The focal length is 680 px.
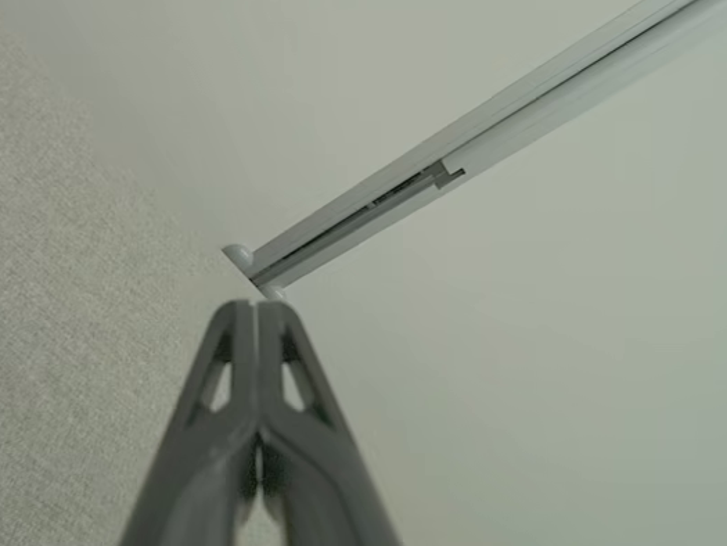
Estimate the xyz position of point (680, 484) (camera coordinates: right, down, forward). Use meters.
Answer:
(0.472, 0.318, 1.081)

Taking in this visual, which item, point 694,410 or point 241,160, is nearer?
point 241,160

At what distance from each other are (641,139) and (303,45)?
38.8 cm

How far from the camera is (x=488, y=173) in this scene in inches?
31.10

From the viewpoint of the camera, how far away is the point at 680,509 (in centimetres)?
111.1

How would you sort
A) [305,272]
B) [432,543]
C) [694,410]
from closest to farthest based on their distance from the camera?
[432,543] → [305,272] → [694,410]

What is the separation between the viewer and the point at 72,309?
266 mm

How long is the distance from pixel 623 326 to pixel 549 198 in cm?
22.0

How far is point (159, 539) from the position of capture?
0.208 feet

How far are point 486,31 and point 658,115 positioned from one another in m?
0.215

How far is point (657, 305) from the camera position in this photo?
911mm

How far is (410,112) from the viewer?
76.4cm

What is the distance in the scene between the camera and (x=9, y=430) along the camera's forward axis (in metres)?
0.207

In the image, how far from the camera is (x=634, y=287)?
0.896m

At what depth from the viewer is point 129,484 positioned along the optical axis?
0.241 meters

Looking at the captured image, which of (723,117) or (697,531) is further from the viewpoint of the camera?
(697,531)

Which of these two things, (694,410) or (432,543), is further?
(694,410)

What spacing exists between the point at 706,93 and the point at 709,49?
54mm

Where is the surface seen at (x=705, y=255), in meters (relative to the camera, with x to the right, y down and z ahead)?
(0.409, -0.021, 0.877)

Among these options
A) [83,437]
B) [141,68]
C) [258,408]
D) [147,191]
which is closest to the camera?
[258,408]

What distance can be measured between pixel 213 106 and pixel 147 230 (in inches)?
16.67

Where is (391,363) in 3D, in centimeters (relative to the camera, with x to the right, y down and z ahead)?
(3.5, 12.4, 94.1)

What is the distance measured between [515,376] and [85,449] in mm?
795
